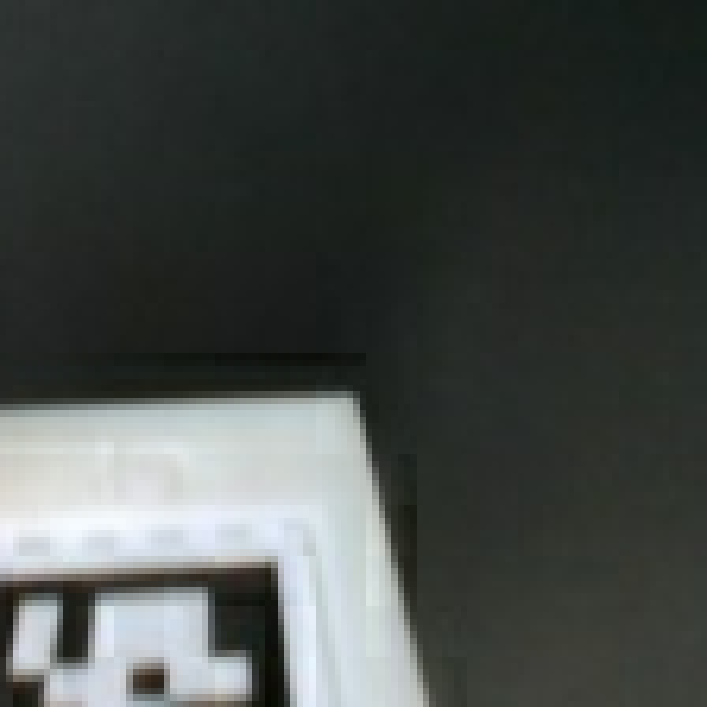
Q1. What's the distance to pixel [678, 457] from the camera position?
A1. about 4.4 in

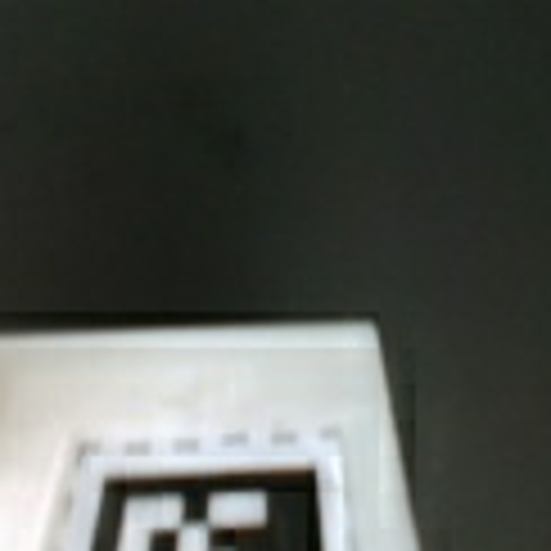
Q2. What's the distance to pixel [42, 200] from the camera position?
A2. about 5.7 in

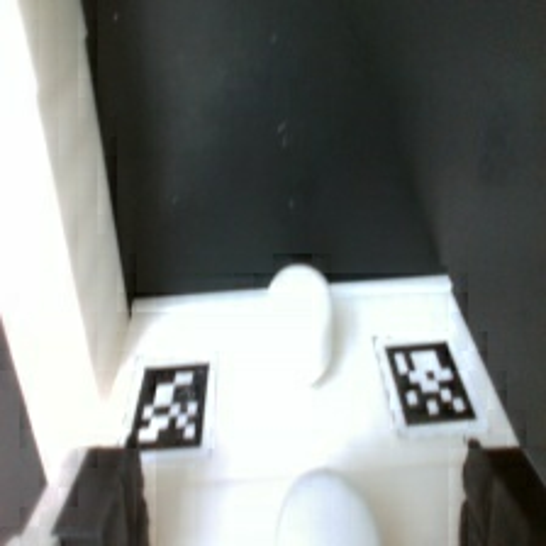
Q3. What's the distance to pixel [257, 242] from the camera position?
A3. about 5.2 in

